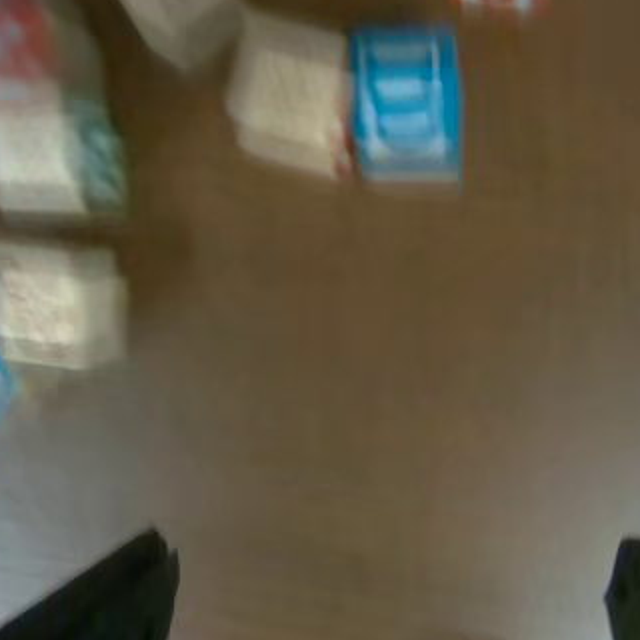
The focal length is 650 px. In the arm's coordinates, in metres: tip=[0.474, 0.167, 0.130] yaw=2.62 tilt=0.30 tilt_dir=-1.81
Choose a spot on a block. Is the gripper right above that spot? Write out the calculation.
Block: pixel (409, 123)
Spot straight below the gripper: (424, 374)
Gap right in the image ≈ -0.004 m
Gap up in the image ≈ 0.081 m
Image right, in the arm's axes = (cos(yaw), sin(yaw)) = (cos(2.62), sin(2.62)) = (-0.867, 0.498)
Image up, in the arm's axes = (-sin(yaw), cos(yaw)) = (-0.498, -0.867)
Move = gap right · image right + gap up · image up = -0.004 · (-0.867, 0.498) + 0.081 · (-0.498, -0.867) = (-0.037, -0.072) m
Target = tip + move = (0.474, 0.167) + (-0.037, -0.072) = (0.437, 0.095) m
Distance to move = √((-0.037)² + (-0.072)²) = 0.081 m
Lined up (within 0.02 m)? 0.081 ≥ 0.02, so no
